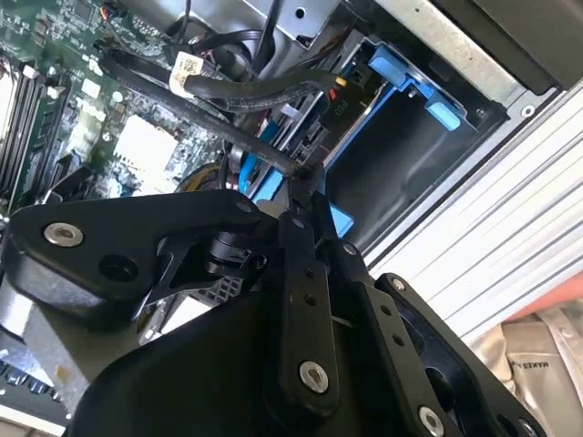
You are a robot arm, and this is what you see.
How far away does the point at (x=368, y=349) sit from the point where this was shot? Tell me briefly.
Its depth is about 8.0 cm.
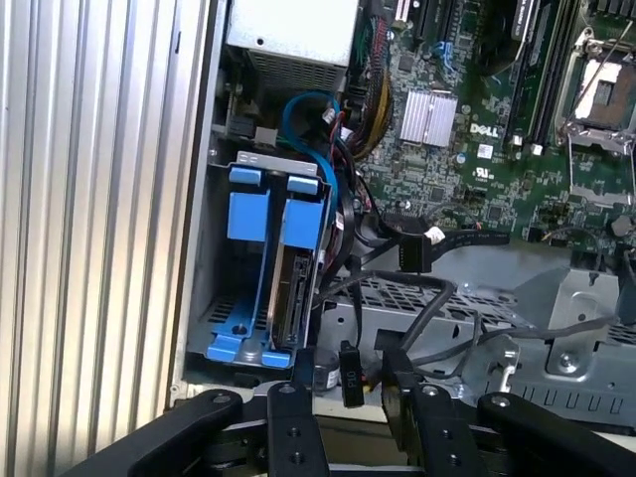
How far away does the point at (x=228, y=41) sit from the point where this was shot? Tell me briefly.
Its depth is about 19.4 cm.
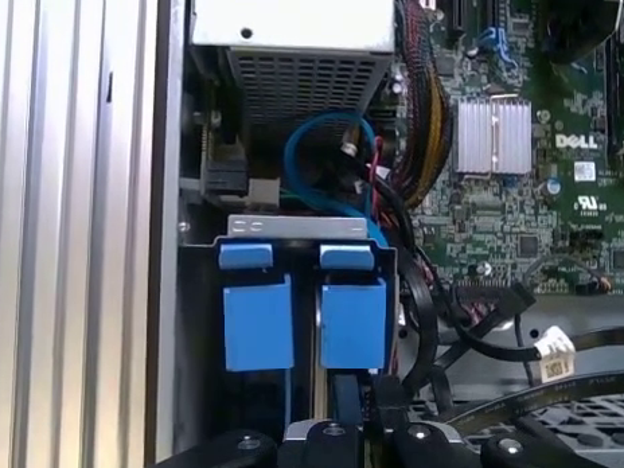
How far away does the bare-metal drive cage near (x=296, y=227) sit from the point where this was shot? Tell me briefly.
Its depth is about 16.9 cm.
